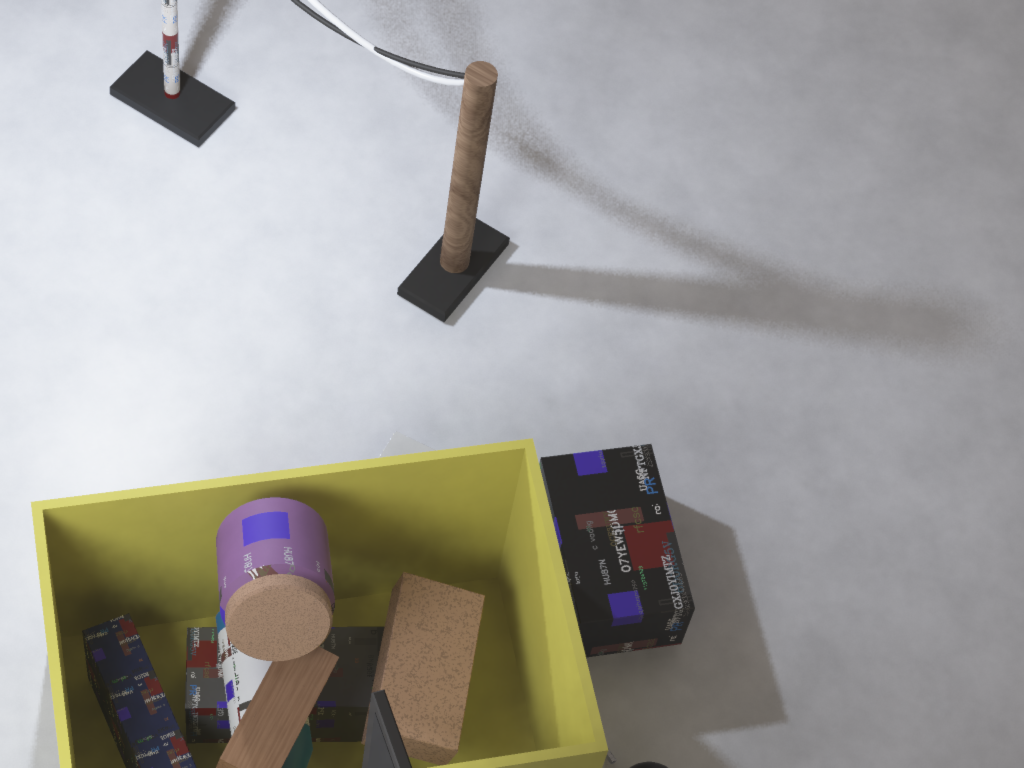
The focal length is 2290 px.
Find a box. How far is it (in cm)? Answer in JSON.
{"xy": [428, 663], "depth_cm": 176.5}
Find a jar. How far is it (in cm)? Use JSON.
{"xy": [275, 579], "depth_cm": 163.0}
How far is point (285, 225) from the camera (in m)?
2.11
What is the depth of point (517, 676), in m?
1.89
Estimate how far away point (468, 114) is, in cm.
188.9
